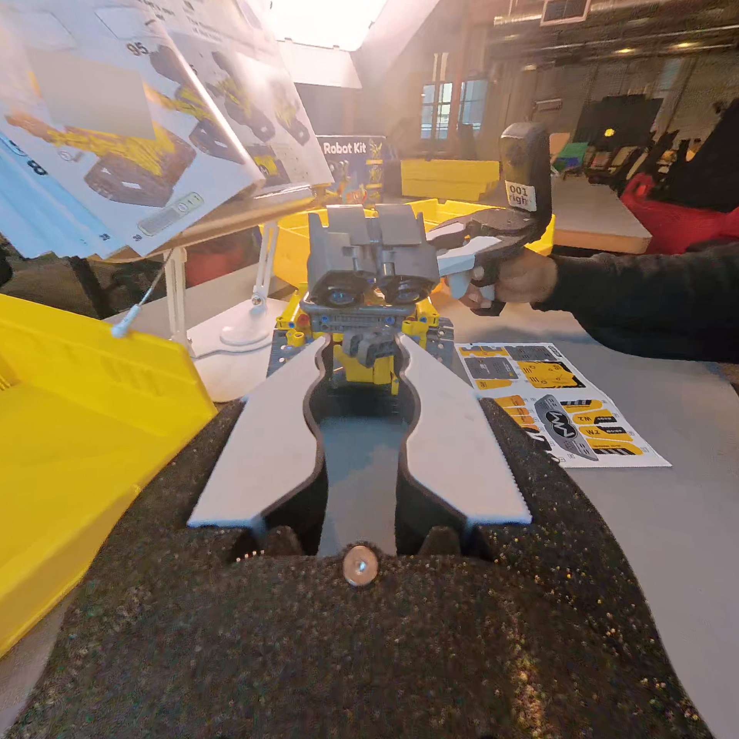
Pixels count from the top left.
Is the point at 377,187 less than 0.4 m away from where the picture was taken? Write 1 for yes and 0 for no. Answer: 0
Find the depth of the point at 574,72. Reply in plain English. Answer: The camera is 4.69 m from the point at 574,72.
what is the distance from camera to the point at 605,52 minus the distance to the point at 335,25
Reply in plain English. Answer: I'd say 4.07 m.
Is distance camera to the point at 332,460 smaller than 0.52 m? Write 1 for yes and 0 for no. Answer: 1
